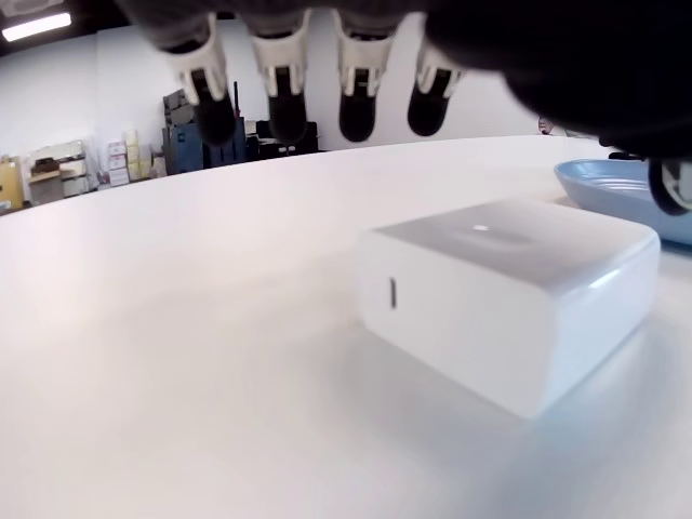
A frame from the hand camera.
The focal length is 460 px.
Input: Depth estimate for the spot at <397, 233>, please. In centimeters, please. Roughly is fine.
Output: 11 cm.
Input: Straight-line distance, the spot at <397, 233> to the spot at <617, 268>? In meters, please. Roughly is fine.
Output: 0.05 m.
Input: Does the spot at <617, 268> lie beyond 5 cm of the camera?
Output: Yes.
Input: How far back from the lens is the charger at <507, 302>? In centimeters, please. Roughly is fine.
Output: 8 cm.
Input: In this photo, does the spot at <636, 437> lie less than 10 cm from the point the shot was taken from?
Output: Yes.
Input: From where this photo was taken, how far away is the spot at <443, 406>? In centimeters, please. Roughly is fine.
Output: 9 cm.
